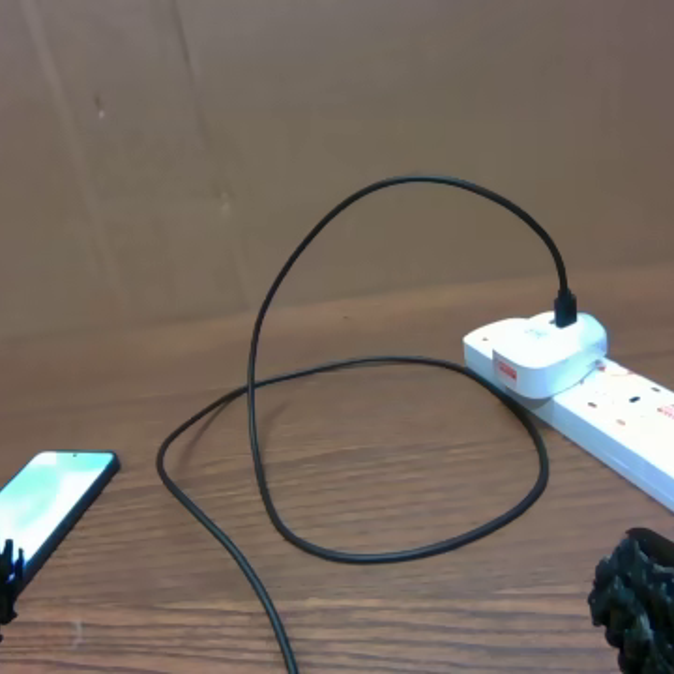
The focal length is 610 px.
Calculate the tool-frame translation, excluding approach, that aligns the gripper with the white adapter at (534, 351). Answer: right 13.2 cm, down 9.6 cm
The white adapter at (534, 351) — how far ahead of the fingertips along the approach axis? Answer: 27.0 cm
